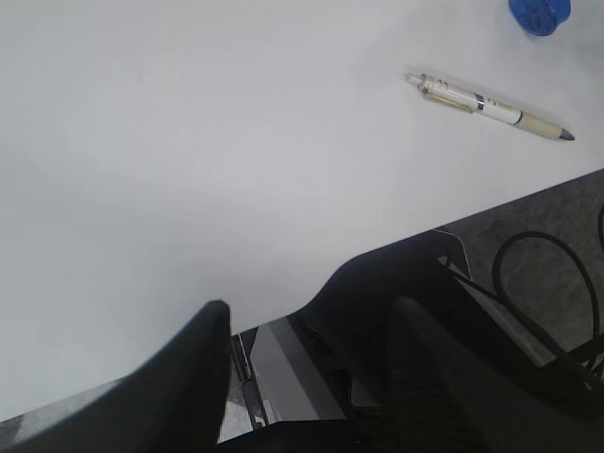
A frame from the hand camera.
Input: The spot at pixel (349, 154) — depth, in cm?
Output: around 34.0 cm
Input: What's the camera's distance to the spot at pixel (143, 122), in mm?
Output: around 307 mm
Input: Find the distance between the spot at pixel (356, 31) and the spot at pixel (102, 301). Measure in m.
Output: around 0.256 m
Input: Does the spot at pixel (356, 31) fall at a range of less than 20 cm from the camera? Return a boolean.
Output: false
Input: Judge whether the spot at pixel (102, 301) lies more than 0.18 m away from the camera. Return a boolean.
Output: true
